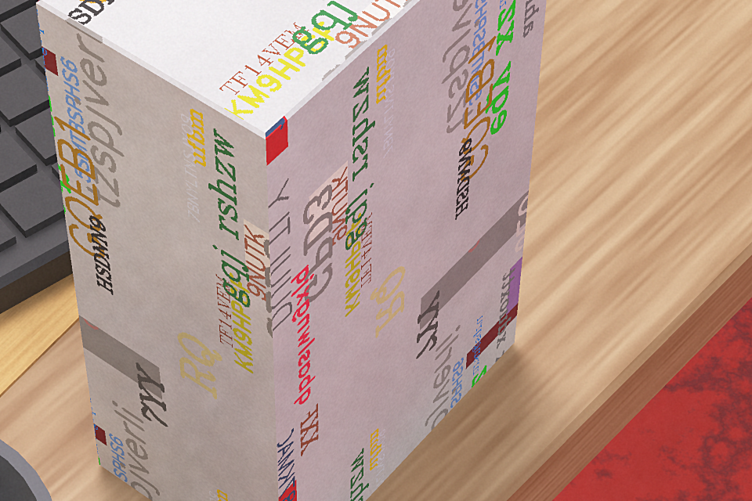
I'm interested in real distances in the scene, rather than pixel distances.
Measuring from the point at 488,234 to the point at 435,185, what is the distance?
47 millimetres

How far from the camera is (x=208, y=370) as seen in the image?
1.789 ft

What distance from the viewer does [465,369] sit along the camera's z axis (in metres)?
0.626

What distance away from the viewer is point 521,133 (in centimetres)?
57.6

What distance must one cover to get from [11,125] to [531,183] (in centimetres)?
15.1

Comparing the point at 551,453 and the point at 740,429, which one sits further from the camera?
the point at 740,429

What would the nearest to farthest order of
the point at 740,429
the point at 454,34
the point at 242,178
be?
the point at 242,178
the point at 454,34
the point at 740,429

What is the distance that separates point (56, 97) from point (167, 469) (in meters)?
0.123

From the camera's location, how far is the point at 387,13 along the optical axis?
0.489 meters

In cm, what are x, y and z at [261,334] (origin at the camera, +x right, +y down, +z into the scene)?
(-2.5, 1.9, 51.8)

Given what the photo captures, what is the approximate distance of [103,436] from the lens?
60.7cm

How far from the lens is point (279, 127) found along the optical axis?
469 mm

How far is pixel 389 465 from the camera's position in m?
0.615

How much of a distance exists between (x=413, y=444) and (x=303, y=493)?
5.4 centimetres

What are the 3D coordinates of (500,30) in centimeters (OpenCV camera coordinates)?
(2.8, -5.0, 53.5)

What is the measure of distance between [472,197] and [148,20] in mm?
115

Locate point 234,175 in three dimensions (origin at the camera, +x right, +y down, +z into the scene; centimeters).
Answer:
(-2.9, -1.5, 48.3)

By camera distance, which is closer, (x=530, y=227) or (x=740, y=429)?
(x=530, y=227)

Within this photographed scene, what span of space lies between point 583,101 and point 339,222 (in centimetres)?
20.9

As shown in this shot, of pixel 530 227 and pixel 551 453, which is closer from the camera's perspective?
pixel 551 453

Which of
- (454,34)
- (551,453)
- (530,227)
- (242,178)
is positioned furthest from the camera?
(530,227)

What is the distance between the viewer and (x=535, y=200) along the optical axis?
2.236 feet

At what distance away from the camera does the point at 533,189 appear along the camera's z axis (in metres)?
0.684
